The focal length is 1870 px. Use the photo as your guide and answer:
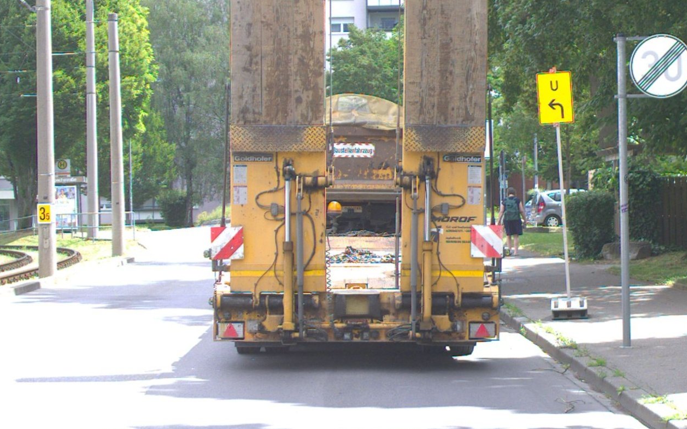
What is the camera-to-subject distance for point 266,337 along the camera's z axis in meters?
16.1

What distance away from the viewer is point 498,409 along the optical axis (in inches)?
548

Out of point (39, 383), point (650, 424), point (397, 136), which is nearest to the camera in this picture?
point (650, 424)

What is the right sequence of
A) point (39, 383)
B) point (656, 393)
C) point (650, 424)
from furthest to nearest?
1. point (39, 383)
2. point (656, 393)
3. point (650, 424)

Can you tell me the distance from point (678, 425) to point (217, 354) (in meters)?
7.13

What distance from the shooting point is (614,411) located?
13.7 meters

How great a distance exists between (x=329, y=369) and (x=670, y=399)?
4153 millimetres

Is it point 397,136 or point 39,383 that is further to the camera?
point 397,136

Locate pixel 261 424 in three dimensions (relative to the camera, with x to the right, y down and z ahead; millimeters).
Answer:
(-562, 1430, 12808)

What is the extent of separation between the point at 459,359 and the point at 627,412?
14.2ft

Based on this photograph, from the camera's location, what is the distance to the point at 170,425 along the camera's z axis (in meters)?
12.7

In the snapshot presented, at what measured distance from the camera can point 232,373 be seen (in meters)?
16.5

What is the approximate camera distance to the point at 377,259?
64.6 ft

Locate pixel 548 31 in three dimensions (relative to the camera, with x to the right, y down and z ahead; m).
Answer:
(2.90, -2.57, 26.44)

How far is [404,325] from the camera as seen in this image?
52.9 feet

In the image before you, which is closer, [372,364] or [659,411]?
[659,411]

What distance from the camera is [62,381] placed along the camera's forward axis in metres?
16.1

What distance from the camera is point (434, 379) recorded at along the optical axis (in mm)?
16077

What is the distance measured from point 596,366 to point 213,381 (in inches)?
134

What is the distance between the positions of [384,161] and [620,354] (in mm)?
10076

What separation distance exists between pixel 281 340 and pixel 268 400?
1736 millimetres

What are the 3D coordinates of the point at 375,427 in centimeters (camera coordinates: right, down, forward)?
(21, 143, 1267)

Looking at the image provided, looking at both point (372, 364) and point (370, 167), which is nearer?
point (372, 364)
